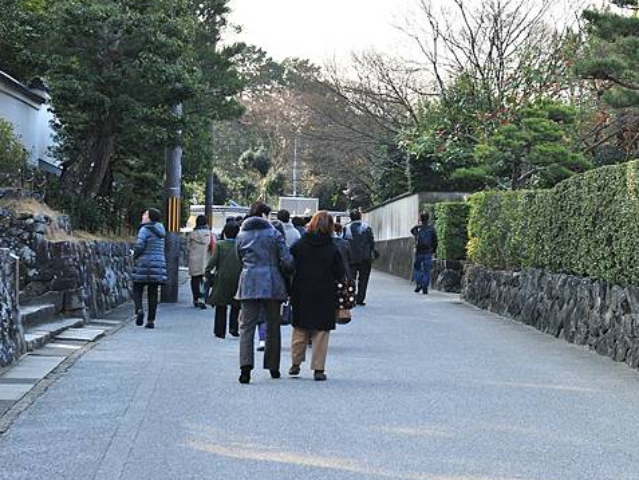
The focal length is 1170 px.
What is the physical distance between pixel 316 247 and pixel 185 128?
12.4 meters

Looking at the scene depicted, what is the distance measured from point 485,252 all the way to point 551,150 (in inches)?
176

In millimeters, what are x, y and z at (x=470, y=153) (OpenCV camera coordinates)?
(5175, -2954, 40053)

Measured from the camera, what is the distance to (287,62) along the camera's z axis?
229ft

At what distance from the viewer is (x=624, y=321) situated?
15.1 m

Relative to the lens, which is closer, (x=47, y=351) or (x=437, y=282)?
(x=47, y=351)

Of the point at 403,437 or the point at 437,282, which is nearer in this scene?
the point at 403,437

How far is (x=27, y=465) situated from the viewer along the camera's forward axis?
8.08m

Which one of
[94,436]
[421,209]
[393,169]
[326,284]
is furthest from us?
[393,169]

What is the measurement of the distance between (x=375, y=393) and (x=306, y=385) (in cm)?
91

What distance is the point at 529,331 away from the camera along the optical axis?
19712mm

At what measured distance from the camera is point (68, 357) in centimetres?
1452

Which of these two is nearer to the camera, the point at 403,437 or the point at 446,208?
the point at 403,437

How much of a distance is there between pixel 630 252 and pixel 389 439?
695cm

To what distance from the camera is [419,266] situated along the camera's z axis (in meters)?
30.0

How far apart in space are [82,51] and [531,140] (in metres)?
12.2

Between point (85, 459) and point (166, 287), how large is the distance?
17345 millimetres

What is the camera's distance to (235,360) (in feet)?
47.5

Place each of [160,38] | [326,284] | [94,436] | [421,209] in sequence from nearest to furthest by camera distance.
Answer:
[94,436]
[326,284]
[160,38]
[421,209]

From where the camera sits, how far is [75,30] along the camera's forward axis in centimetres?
2299

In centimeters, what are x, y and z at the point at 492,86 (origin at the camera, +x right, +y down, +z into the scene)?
(611, -542, 4138)

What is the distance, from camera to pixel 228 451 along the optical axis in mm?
8530

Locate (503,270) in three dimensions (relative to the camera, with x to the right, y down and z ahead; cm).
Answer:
(388, 64, 2482)
